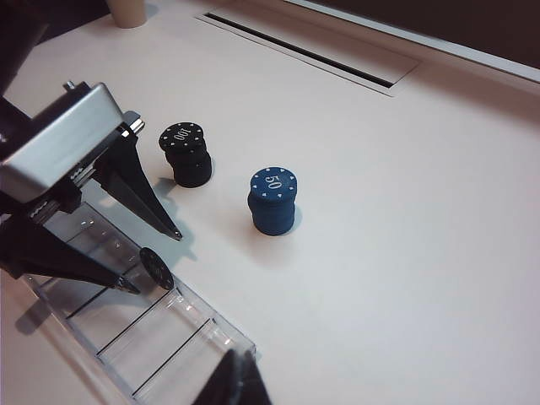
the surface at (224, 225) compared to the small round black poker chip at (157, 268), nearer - The small round black poker chip at (157, 268).
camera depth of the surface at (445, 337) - 28 centimetres.
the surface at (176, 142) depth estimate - 36 centimetres.
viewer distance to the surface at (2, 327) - 29 centimetres.
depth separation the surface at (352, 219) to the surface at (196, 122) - 11 centimetres.
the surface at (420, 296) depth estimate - 30 centimetres.
